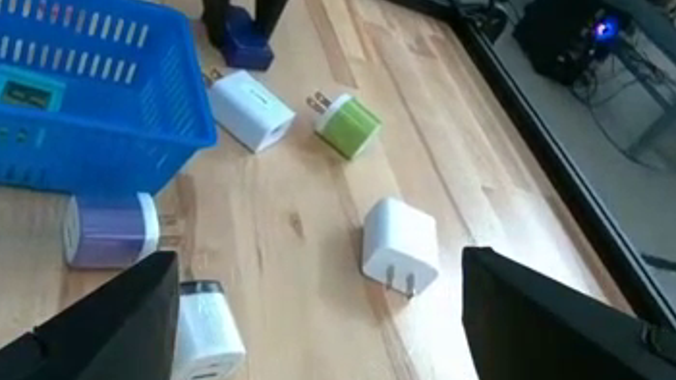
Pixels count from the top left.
1. Give a pixel on the blue basket, and its distance along the optical axis in metres.
(8, 64), 0.327 metres
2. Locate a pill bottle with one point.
The camera can't see the pill bottle from here.
3. how far is point (244, 361) from point (563, 124) in real life
Around 2.998 metres.
4. What is the direct line distance between point (315, 211) and point (329, 240)?
They're about 0.022 metres apart.
